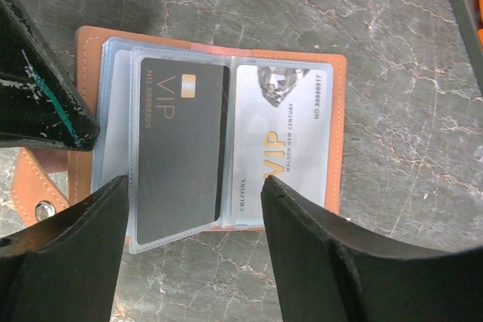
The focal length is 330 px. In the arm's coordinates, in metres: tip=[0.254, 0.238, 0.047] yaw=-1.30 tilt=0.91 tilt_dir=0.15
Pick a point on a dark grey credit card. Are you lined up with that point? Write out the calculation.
Dark grey credit card: pixel (183, 86)
Spot straight below the gripper: (191, 179)
Gap right in the picture ≈ -0.005 m
Gap up in the picture ≈ 0.044 m
Picture right, in the arm's axes = (cos(yaw), sin(yaw)) = (cos(-1.30), sin(-1.30)) = (0.267, -0.964)
Picture up, in the arm's axes = (-sin(yaw), cos(yaw)) = (0.964, 0.267)
Move = gap right × picture right + gap up × picture up = -0.005 × (0.267, -0.964) + 0.044 × (0.964, 0.267) = (0.041, 0.017) m
Goal = tip + move = (0.254, 0.238) + (0.041, 0.017) = (0.295, 0.255) m
Distance to move = √(0.041² + 0.017²) = 0.044 m
Lined up (within 0.02 m)? 0.044 ≥ 0.02, so no
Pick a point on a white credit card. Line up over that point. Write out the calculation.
White credit card: pixel (284, 94)
Spot straight below the gripper: (191, 179)
Gap right in the picture ≈ 0.052 m
Gap up in the picture ≈ 0.045 m
Picture right, in the arm's axes = (cos(yaw), sin(yaw)) = (cos(-1.30), sin(-1.30)) = (0.267, -0.964)
Picture up, in the arm's axes = (-sin(yaw), cos(yaw)) = (0.964, 0.267)
Move = gap right × picture right + gap up × picture up = 0.052 × (0.267, -0.964) + 0.045 × (0.964, 0.267) = (0.057, -0.038) m
Goal = tip + move = (0.254, 0.238) + (0.057, -0.038) = (0.311, 0.200) m
Distance to move = √(0.057² + (-0.038)²) = 0.069 m
Lined up before moving (within 0.02 m)? 0.069 ≥ 0.02, so no
